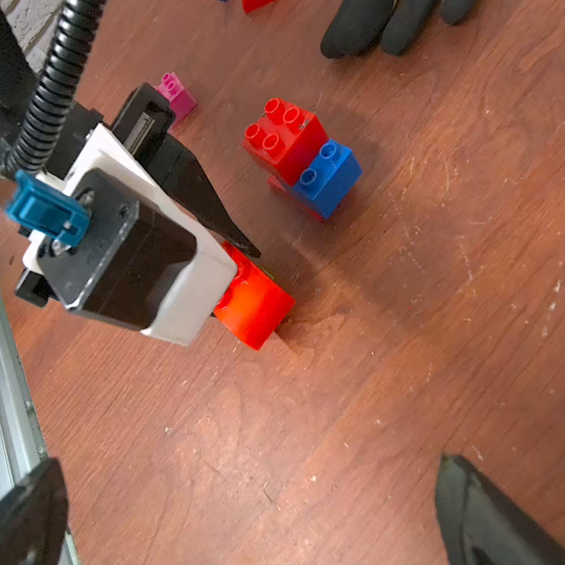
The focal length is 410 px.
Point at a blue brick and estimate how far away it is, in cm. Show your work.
Position in the image: (330, 176)
Edges: (307, 205), (350, 150)
Apparent size = √((350 - 307)² + (205 - 150)²) = 70 px
Actual size ≈ 3.3 cm
Distance from the camera = focal length × actual size / apparent size = 410 × 3.3 / 70 = 19.3 cm
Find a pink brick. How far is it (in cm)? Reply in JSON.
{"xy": [187, 105], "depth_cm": 34.8}
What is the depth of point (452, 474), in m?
0.095
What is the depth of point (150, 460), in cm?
24.1
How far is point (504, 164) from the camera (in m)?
0.200
